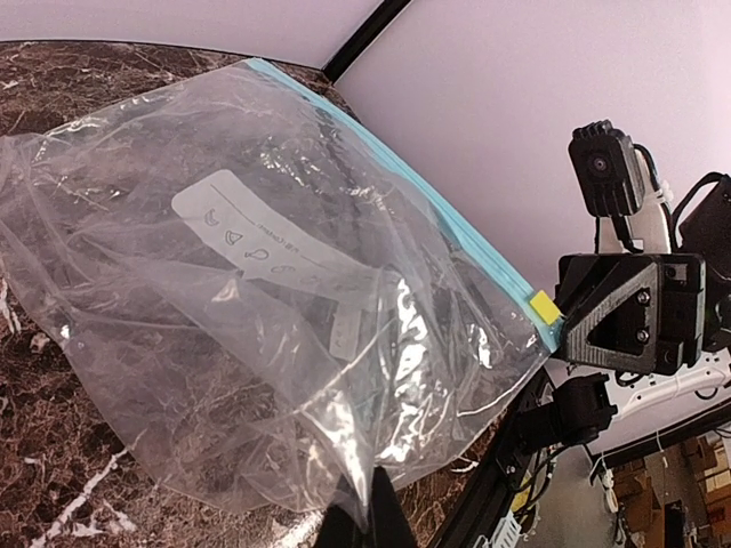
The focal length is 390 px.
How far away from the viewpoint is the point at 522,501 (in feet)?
1.476

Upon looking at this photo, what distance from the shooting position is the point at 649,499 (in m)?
2.115

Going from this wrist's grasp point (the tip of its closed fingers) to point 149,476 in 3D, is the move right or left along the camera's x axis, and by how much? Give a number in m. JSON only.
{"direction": "left", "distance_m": 0.143}

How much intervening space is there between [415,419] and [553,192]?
24.00 inches

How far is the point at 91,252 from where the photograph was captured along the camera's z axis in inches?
10.36

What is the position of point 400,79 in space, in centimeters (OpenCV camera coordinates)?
(9.0, -39.6, 72.1)

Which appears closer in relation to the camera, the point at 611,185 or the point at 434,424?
the point at 434,424

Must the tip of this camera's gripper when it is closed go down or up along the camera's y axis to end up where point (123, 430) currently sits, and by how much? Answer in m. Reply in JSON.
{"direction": "down", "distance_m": 0.052}

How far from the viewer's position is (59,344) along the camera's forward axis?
0.218 meters

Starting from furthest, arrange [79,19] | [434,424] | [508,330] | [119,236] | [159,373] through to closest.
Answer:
[79,19] > [119,236] > [159,373] > [508,330] > [434,424]

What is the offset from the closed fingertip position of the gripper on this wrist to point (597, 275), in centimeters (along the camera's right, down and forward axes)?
(13.1, -5.4, 9.6)

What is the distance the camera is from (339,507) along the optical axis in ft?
0.233

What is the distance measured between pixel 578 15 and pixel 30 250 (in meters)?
0.811

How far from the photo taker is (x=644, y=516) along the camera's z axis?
2020 millimetres

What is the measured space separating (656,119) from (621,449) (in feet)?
2.058

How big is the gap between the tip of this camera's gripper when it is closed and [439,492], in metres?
0.343

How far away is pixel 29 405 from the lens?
0.184 metres

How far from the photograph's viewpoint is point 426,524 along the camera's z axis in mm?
338

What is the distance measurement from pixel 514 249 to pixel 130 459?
663 mm

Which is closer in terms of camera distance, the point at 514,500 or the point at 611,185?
the point at 611,185

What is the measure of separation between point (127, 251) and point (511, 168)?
0.614 metres

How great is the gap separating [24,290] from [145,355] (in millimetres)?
108

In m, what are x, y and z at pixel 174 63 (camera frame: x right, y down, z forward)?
(-0.249, -0.292, 0.444)

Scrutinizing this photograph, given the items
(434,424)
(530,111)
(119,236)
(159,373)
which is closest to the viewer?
(434,424)

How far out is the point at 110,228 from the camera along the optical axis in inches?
11.09

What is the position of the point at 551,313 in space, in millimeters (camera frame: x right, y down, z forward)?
(87, 17, 160)

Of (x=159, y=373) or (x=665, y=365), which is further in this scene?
(x=159, y=373)
